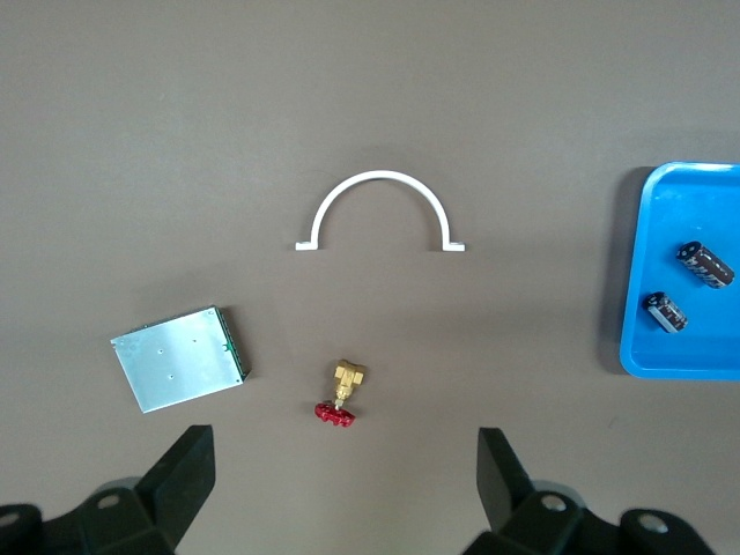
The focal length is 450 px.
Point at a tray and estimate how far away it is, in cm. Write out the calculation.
Position in the image: (689, 202)
Opposite edges: (679, 162), (679, 378)
Apparent size = 378 - 162 = 216 px
Actual size ≈ 26.5 cm
Depth = focal length · actual size / apparent size = 450 · 26.5 / 216 = 55.2 cm
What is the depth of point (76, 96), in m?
0.51
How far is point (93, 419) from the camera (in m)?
0.57
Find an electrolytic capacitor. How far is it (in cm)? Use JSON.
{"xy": [695, 254], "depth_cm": 53.1}
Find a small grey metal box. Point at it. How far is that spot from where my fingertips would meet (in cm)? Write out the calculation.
Where the fingertips would meet: pixel (345, 451), depth ≈ 16.4 cm
Small grey metal box: pixel (180, 359), depth ≈ 52.6 cm
Forward = object depth - fingertip depth = 52.6 - 16.4 = 36.2 cm
Right of the fingertips ≈ -21.7 cm
Down from the fingertips ≈ 2.8 cm
Distance = √(forward² + right² + down²) = √(36.2² + (-21.7)² + 2.8²) = 42.3 cm
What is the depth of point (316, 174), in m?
0.53
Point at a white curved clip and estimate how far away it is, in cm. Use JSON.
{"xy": [382, 174], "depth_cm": 50.9}
